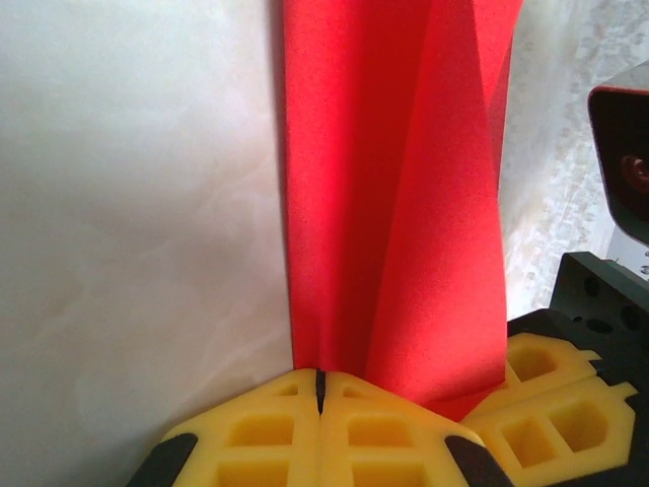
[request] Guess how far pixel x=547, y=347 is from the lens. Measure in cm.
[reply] Around 10.2 cm.
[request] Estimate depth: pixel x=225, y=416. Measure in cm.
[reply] Around 6.9 cm.
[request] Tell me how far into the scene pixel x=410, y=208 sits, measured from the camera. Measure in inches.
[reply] Around 2.8 in.
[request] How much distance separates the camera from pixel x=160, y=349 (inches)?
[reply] Around 2.5 in.
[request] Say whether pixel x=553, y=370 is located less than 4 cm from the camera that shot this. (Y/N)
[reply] N.
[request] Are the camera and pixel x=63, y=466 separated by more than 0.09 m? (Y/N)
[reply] N.
